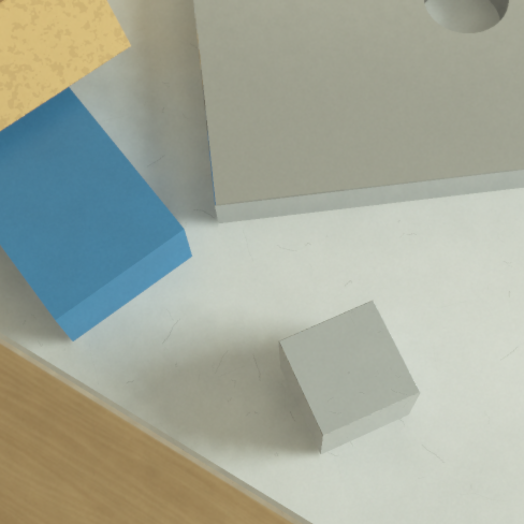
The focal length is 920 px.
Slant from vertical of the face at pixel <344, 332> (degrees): 90 degrees
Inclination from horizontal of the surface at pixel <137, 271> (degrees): 90 degrees
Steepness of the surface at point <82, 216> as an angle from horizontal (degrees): 0 degrees
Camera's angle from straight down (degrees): 21 degrees
